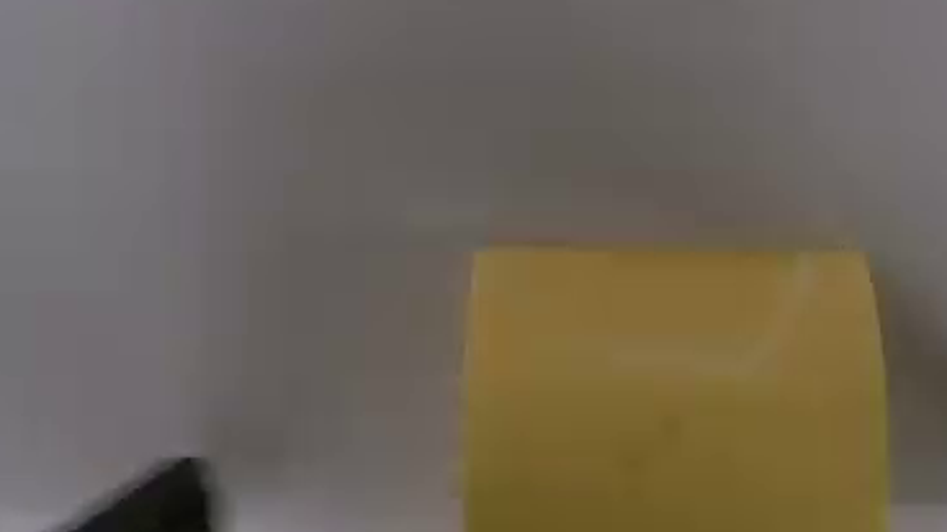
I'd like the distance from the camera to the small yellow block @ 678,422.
3.0 inches

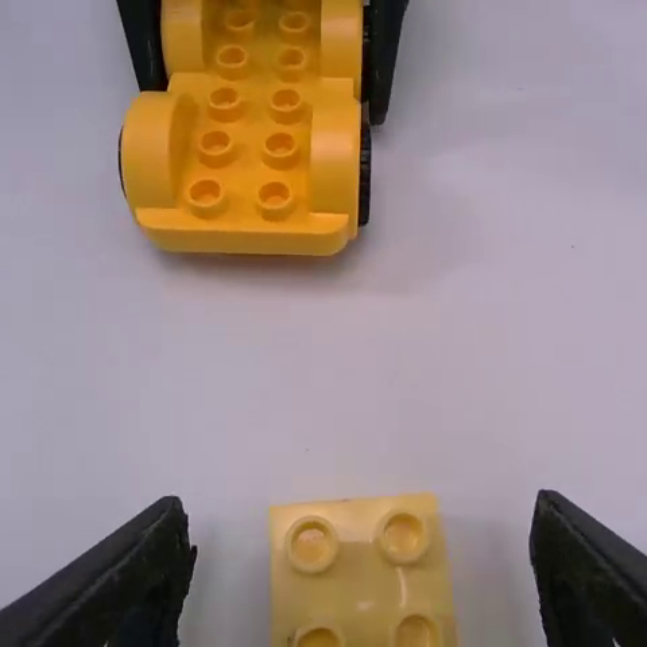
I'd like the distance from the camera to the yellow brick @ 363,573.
3.7 inches

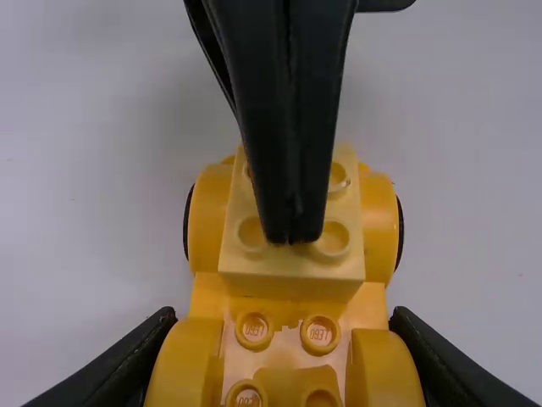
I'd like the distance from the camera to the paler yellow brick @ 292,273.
2.8 inches

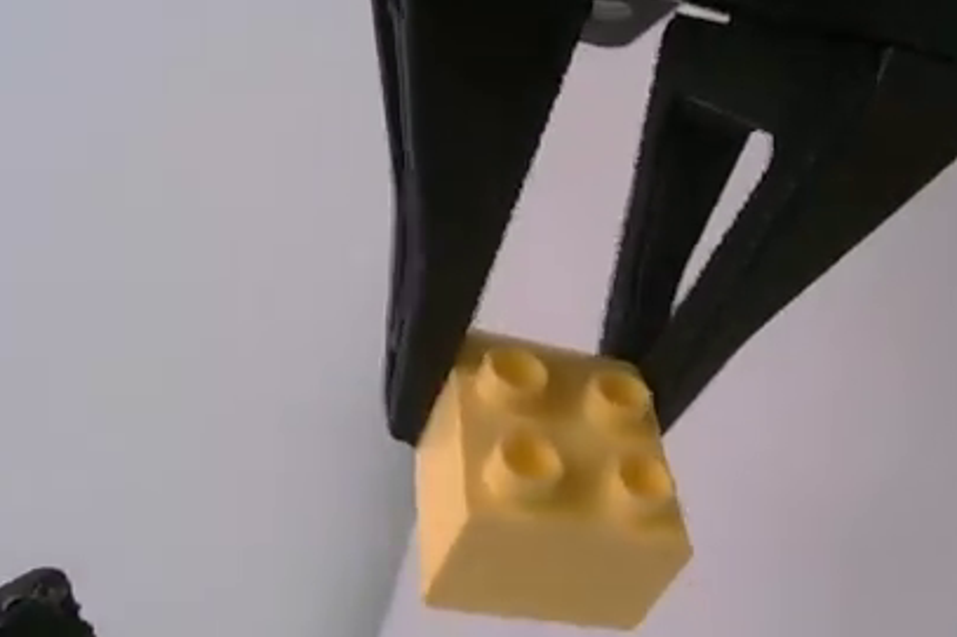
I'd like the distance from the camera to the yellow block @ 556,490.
4.5 inches

